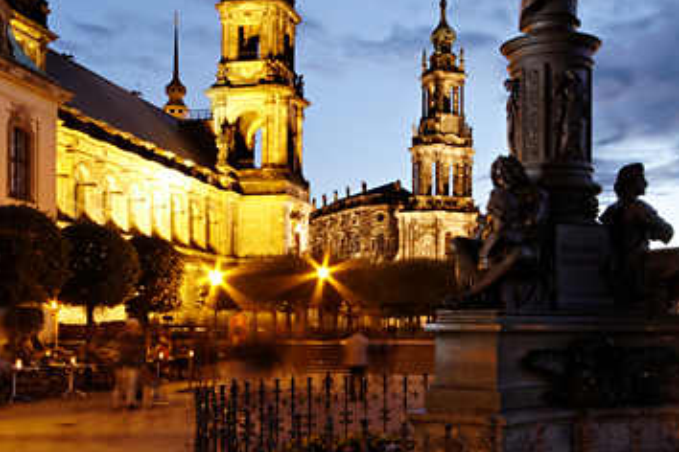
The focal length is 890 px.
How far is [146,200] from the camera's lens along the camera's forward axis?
6215cm

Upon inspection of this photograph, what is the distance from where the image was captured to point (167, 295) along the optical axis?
148 ft

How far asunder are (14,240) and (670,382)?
23504 mm

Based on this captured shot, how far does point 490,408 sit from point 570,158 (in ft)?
8.65

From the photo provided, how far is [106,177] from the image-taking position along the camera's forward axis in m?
57.0

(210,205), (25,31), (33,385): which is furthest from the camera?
(210,205)

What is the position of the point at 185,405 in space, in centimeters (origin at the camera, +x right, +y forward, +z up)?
(-334, 1953, -393)

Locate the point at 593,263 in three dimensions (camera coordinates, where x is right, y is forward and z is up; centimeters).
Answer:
(224, 770, -33)

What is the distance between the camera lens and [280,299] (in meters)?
58.4

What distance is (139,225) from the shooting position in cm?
6102

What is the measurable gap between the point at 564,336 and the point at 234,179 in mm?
71825

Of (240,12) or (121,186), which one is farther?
(240,12)

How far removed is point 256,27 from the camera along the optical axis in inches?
3100

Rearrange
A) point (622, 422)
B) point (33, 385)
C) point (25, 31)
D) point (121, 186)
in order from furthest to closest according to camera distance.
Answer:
point (121, 186) > point (25, 31) > point (33, 385) > point (622, 422)

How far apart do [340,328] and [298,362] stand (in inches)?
740

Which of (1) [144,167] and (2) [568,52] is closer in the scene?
(2) [568,52]

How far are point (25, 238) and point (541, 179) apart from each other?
22.5 m

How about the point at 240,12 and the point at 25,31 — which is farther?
the point at 240,12

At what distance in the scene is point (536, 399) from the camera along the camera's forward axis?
6796 mm

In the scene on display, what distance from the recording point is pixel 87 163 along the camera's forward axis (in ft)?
179

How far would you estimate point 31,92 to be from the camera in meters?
36.2

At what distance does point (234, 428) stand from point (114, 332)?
28505 millimetres

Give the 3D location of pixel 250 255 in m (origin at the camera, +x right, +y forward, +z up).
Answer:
(-7.49, 77.36, -2.66)
